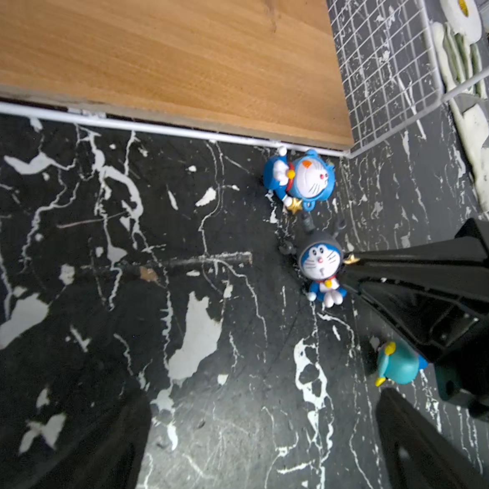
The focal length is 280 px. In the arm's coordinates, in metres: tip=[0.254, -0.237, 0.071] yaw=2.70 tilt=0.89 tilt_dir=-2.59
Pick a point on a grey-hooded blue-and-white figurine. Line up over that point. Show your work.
Grey-hooded blue-and-white figurine: at (322, 265)
Spot straight below the gripper: (198, 374)
Offset right in the image ≈ 0.059 m
Offset up in the image ≈ 0.055 m
Image right, in the arm's axes = (cos(yaw), sin(yaw)) = (cos(2.70), sin(2.70)) = (-0.904, 0.427)
Image up, in the arm's axes = (-sin(yaw), cos(yaw)) = (-0.427, -0.904)
Move = offset right × image right + offset up × image up = 0.059 × (-0.904, 0.427) + 0.055 × (-0.427, -0.904) = (-0.077, -0.025) m
New position = tip + move = (0.254, -0.237) + (-0.077, -0.025) = (0.177, -0.262) m
Length of the move = √((-0.077)² + (-0.025)²) = 0.081 m
Lined up already (within 0.02 m)? 0.081 ≥ 0.02, so no
